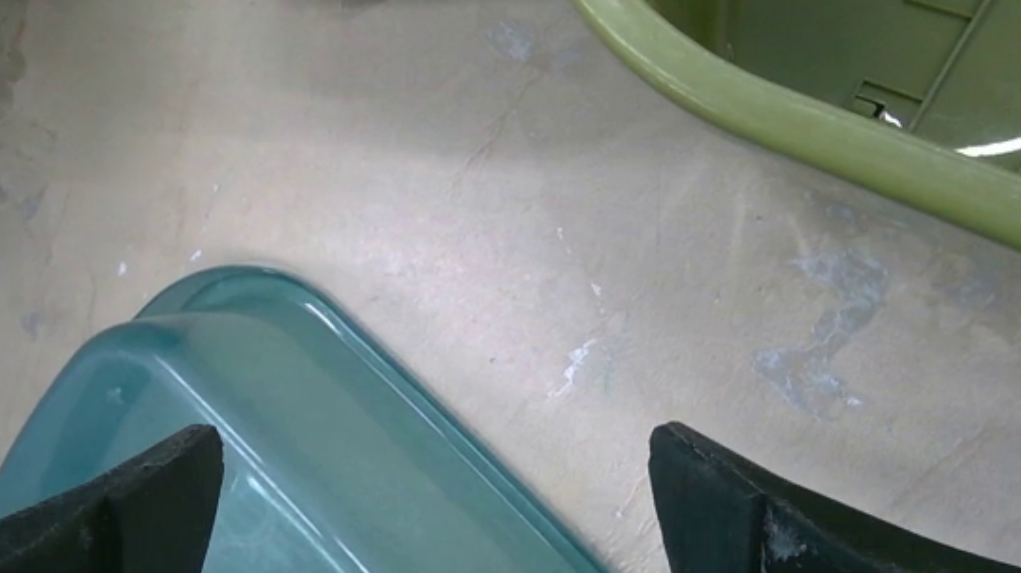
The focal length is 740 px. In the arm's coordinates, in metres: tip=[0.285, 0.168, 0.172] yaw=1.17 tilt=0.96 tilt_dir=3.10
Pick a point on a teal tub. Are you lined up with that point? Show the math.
Teal tub: pixel (315, 519)
Spot straight below the gripper: (618, 392)
Error right in the picture ≈ -0.089 m
Error up in the picture ≈ -0.042 m
Picture right, in the arm's axes = (cos(yaw), sin(yaw)) = (cos(1.17), sin(1.17)) = (0.390, 0.921)
Picture up, in the arm's axes = (-sin(yaw), cos(yaw)) = (-0.921, 0.390)
Move = error right · picture right + error up · picture up = -0.089 · (0.390, 0.921) + (-0.042) · (-0.921, 0.390) = (0.004, -0.098) m
New position = tip + move = (0.285, 0.168) + (0.004, -0.098) = (0.289, 0.070) m
Distance to move = √(0.004² + (-0.098)²) = 0.098 m
Lined up (within 0.02 m)? 0.098 ≥ 0.02, so no
